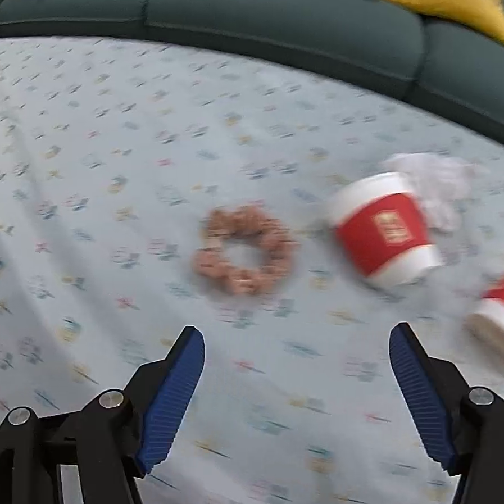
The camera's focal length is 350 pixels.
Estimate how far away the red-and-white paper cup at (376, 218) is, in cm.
27.3
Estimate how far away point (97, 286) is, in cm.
22.9
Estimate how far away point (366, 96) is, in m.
0.411
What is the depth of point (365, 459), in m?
0.199
